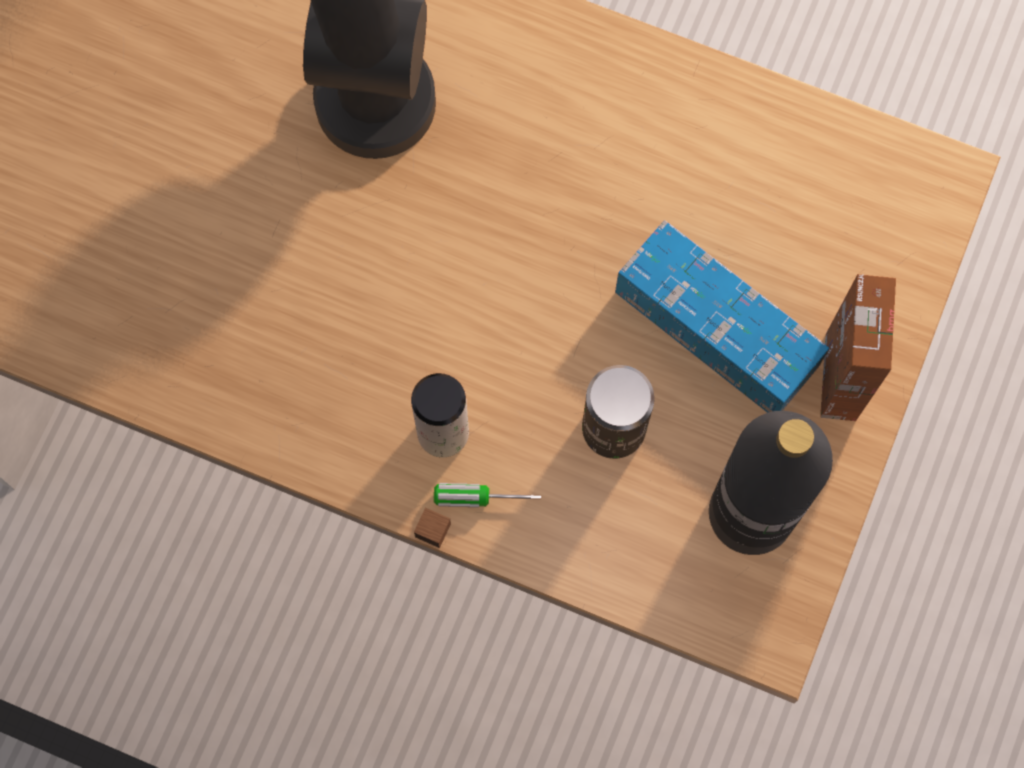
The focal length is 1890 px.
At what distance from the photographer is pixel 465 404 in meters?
1.816

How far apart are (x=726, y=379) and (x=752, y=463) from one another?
291mm

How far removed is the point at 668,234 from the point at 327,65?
1.259 ft

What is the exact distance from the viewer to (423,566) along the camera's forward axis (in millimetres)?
2836

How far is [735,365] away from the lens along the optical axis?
1.898 m

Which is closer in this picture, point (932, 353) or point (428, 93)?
point (428, 93)

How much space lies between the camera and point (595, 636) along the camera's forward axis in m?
2.807

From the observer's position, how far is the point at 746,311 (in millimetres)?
1911

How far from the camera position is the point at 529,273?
1.991 meters

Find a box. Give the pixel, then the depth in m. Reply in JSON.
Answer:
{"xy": [858, 347], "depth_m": 1.771}

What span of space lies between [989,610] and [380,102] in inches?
53.68

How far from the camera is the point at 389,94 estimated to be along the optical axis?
189.8 cm

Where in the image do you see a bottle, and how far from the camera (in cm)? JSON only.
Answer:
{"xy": [769, 482], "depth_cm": 166.8}

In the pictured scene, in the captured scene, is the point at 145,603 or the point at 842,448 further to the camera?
the point at 145,603

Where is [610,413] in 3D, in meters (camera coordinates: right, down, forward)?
(0.095, 0.028, 1.822)

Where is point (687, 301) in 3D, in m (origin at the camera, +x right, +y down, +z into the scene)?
(0.177, -0.083, 1.914)

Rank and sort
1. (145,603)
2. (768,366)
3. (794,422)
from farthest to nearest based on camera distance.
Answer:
1. (145,603)
2. (768,366)
3. (794,422)

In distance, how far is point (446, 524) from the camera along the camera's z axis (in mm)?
1889

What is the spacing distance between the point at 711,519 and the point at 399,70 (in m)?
0.544
